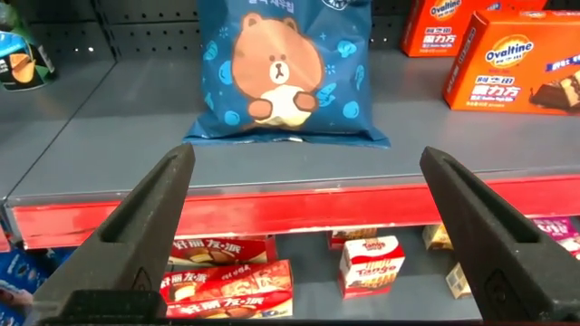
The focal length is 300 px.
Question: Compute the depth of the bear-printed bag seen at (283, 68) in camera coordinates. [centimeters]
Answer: It's about 25.1 centimeters away.

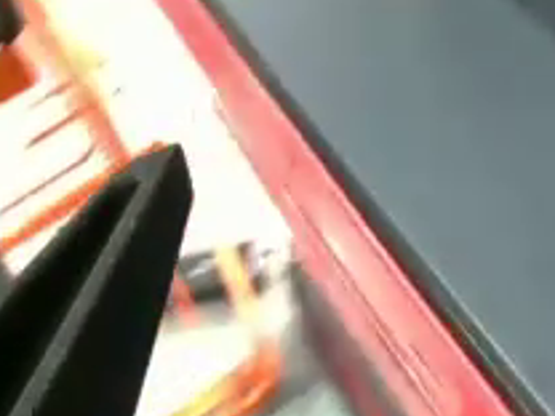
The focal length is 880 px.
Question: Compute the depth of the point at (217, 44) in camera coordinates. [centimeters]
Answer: It's about 51.3 centimeters away.

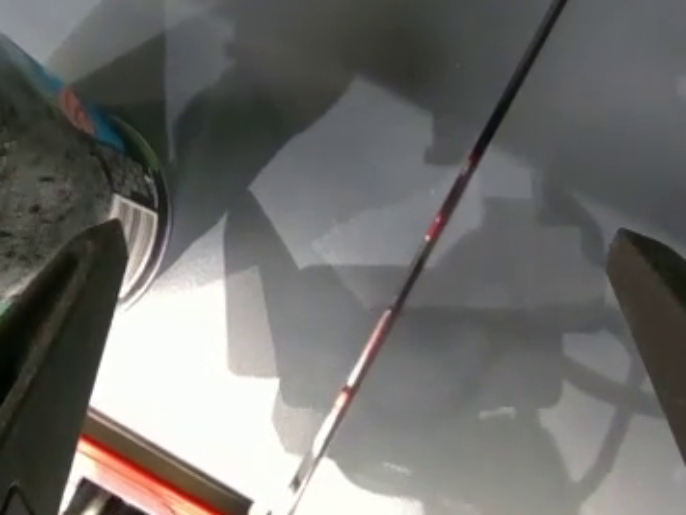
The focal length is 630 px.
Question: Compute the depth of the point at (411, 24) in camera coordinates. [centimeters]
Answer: It's about 19.8 centimeters away.

